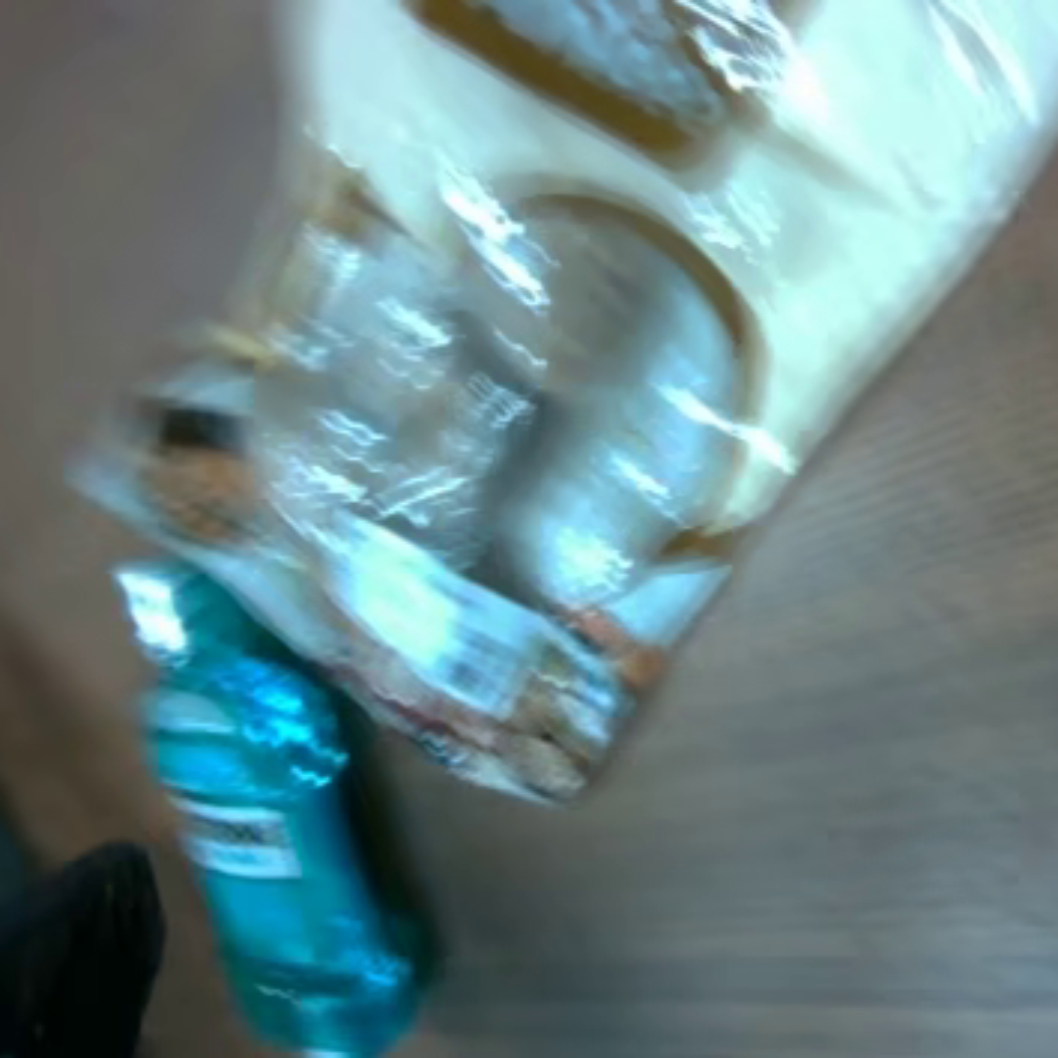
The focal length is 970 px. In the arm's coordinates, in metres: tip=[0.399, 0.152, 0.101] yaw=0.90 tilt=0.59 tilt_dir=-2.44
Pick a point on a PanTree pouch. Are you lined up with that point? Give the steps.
PanTree pouch: at (641, 210)
Spot straight below the gripper: (946, 576)
Gap right in the image: about -0.065 m
Gap up in the image: about 0.064 m
Image right, in the arm's axes = (cos(yaw), sin(yaw)) = (cos(0.90), sin(0.90)) = (0.622, 0.783)
Image up, in the arm's axes = (-sin(yaw), cos(yaw)) = (-0.783, 0.622)
Move = gap right * image right + gap up * image up = -0.065 * (0.622, 0.783) + 0.064 * (-0.783, 0.622) = (-0.091, -0.011) m
Goal = tip + move = (0.399, 0.152) + (-0.091, -0.011) = (0.308, 0.141) m
Length of the move = sqrt((-0.091)^2 + (-0.011)^2) = 0.092 m
Lined up (within 0.02 m)? 0.092 >= 0.02, so no
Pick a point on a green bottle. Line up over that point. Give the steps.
Green bottle: at (249, 751)
Spot straight below the gripper: (946, 576)
Gap right in the image: about -0.189 m
Gap up in the image: about -0.087 m
Image right, in the arm's axes = (cos(yaw), sin(yaw)) = (cos(0.90), sin(0.90)) = (0.622, 0.783)
Image up, in the arm's axes = (-sin(yaw), cos(yaw)) = (-0.783, 0.622)
Move = gap right * image right + gap up * image up = -0.189 * (0.622, 0.783) + (-0.087) * (-0.783, 0.622) = (-0.049, -0.202) m
Goal = tip + move = (0.399, 0.152) + (-0.049, -0.202) = (0.350, -0.050) m
Length of the move = sqrt((-0.049)^2 + (-0.202)^2) = 0.208 m
Lined up already (within 0.02 m)? 0.208 >= 0.02, so no
